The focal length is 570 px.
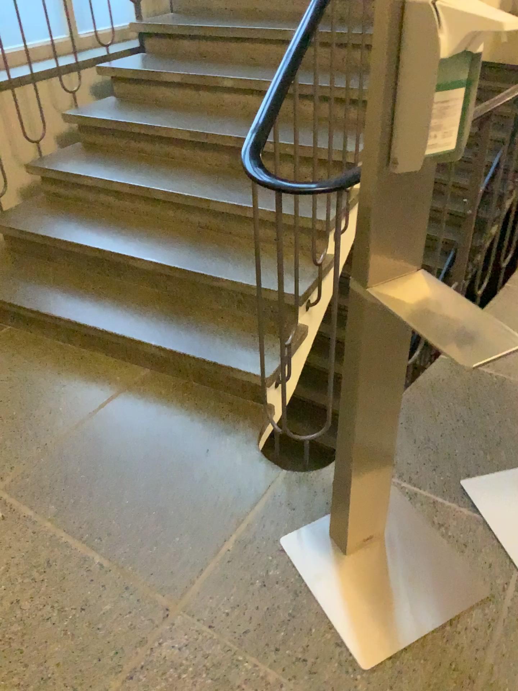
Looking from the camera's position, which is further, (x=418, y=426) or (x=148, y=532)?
(x=418, y=426)

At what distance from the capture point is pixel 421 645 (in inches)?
53.0

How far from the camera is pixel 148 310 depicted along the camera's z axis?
2285 mm

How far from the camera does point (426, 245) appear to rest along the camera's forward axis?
2.11m

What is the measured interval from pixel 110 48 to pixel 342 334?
2.98 m

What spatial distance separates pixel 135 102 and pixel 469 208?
6.31 feet

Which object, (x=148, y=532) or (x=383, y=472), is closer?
(x=383, y=472)

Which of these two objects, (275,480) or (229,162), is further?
(229,162)

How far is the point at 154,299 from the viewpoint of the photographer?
7.67 feet

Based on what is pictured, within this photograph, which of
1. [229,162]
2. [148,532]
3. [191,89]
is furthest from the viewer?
[191,89]

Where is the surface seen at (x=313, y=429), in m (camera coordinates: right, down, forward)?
(0.19, 0.31, 1.92)

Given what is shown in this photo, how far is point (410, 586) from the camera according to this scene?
146cm

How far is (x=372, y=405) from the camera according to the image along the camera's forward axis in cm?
127

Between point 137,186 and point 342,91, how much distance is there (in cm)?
99

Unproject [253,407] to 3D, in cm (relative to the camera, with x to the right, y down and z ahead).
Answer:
(-2, 25, 206)

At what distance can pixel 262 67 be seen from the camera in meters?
2.80

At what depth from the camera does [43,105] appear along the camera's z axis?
3139mm

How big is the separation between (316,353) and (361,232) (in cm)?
95

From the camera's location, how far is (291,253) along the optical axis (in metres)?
2.26

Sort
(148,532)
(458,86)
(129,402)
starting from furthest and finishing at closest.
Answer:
1. (129,402)
2. (148,532)
3. (458,86)

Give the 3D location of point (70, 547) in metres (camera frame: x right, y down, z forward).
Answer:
(-0.52, 0.58, 1.59)

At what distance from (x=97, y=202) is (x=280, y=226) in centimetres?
97

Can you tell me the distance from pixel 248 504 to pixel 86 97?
8.85 ft
